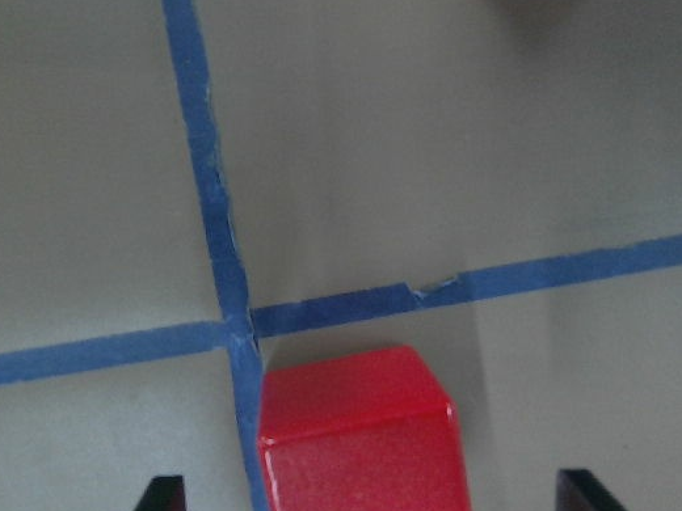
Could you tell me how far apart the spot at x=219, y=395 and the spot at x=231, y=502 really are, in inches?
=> ~1.5 in
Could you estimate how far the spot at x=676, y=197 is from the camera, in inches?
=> Estimated at 7.7 in.
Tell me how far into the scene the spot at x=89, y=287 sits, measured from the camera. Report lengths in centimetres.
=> It's roughly 18.4 cm from the lens.
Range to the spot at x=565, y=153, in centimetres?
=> Close to 19.1 cm.
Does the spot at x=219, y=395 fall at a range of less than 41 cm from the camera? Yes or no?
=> Yes.
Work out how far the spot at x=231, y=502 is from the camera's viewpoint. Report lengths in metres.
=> About 0.197 m from the camera.
